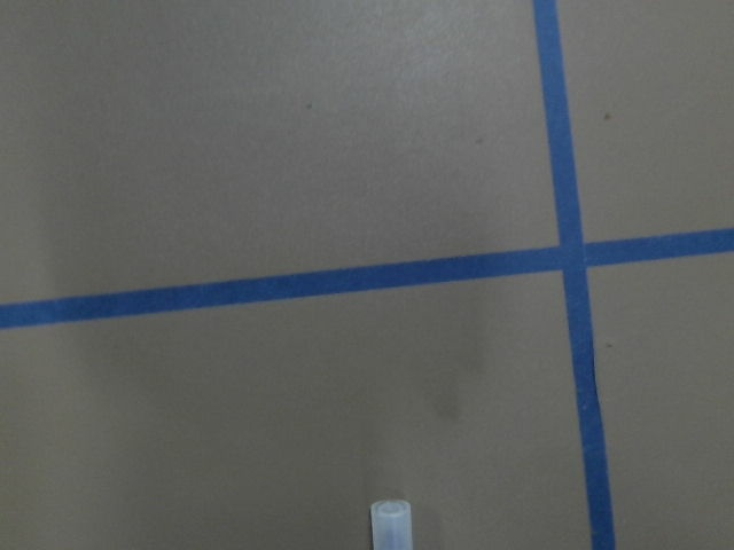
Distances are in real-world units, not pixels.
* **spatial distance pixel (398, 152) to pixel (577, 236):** 8.2 cm
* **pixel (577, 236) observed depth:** 22.1 cm
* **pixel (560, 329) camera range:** 22.0 cm
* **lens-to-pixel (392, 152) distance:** 21.8 cm
